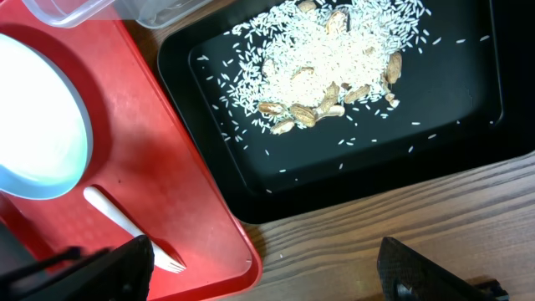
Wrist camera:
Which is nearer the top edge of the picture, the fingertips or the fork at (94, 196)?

The fork at (94, 196) is nearer the top of the picture than the fingertips.

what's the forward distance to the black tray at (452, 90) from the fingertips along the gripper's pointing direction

Looking down the gripper's axis, the fingertips are behind the black tray at (452, 90) by 162 millimetres.

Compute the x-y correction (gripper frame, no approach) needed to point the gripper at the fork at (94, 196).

In gripper coordinates, pointing the fingers straight at the fork at (94, 196) calls for a shift of 204 millimetres to the left and 112 millimetres down.

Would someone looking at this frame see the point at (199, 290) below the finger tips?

Yes.

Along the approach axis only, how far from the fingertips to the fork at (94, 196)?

The remaining forward travel before the fingers are even with the fork at (94, 196) is 195 millimetres.

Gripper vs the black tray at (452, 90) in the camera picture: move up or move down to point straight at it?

Judging by the wrist camera, the tool tip reaches alignment with the black tray at (452, 90) by moving up.

